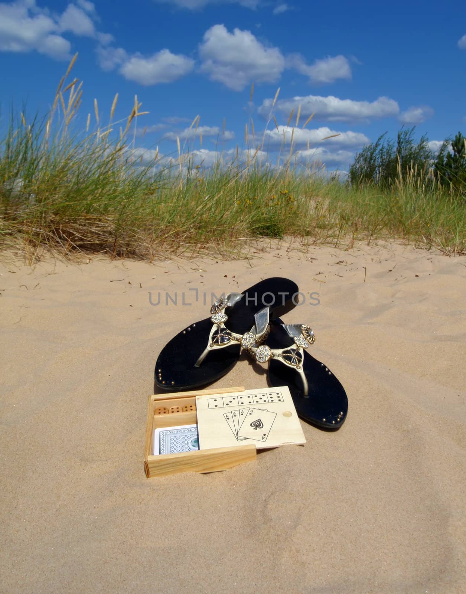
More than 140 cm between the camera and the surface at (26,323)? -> No
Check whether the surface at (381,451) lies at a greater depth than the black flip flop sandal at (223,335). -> No
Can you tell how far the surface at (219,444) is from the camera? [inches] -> 20.3 in
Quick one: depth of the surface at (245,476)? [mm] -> 506 mm
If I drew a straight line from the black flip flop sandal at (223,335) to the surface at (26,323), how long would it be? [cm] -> 32.6 cm
